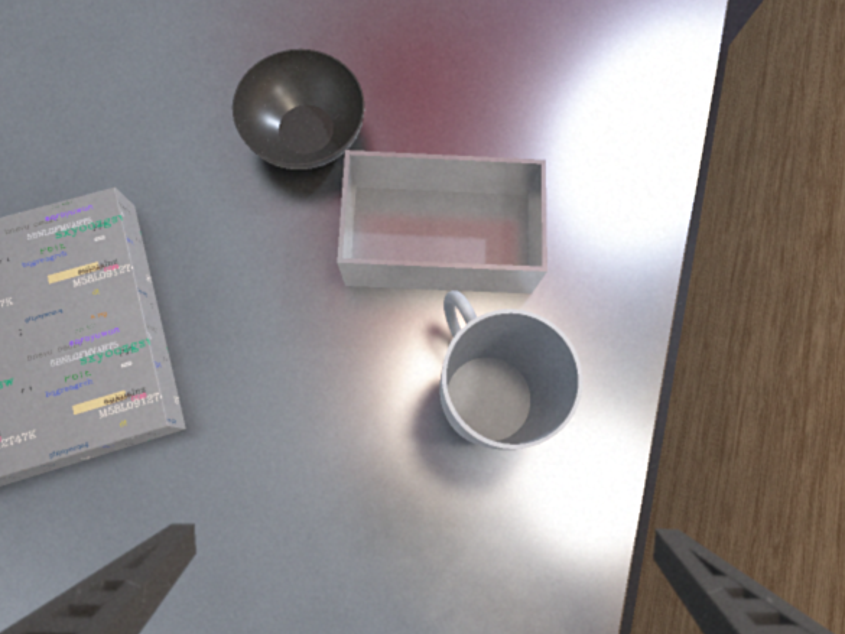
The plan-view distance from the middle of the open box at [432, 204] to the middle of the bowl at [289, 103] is 17.6 cm.
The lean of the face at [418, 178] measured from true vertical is 0 deg.
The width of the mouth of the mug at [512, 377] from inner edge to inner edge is 9.1 cm.
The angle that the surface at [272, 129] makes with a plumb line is 60 deg.
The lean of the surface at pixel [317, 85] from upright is 52 deg.
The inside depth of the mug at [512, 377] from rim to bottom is 12.4 cm.
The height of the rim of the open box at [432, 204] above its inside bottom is 5.9 cm.
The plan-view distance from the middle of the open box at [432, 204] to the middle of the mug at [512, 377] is 16.1 cm.
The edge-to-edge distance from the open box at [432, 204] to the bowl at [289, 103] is 1.5 cm.
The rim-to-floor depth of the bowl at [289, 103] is 3.8 cm.
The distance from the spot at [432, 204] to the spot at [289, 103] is 17.9 cm.
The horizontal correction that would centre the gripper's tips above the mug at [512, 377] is 10.0 cm.
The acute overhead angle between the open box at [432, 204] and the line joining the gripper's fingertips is 1 deg.
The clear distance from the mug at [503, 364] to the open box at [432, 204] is 2.7 cm.
